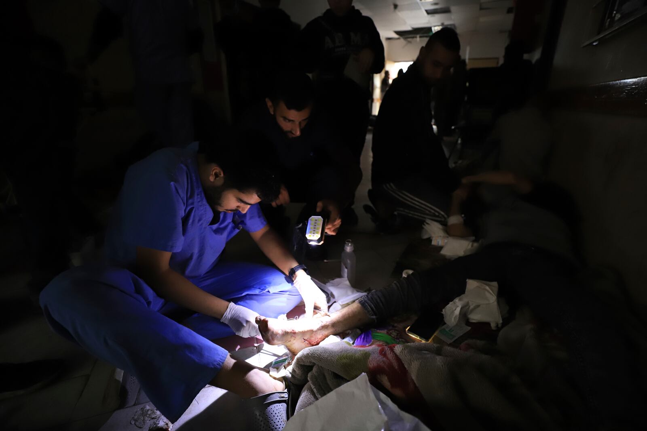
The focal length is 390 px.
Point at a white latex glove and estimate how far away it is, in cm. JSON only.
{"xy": [310, 294], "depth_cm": 139.1}
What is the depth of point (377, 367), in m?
0.94
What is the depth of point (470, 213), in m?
1.95
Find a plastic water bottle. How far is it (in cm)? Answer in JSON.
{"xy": [349, 262], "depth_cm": 158.1}
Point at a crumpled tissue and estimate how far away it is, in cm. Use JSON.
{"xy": [475, 305], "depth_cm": 132.6}
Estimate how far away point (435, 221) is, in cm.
201.8
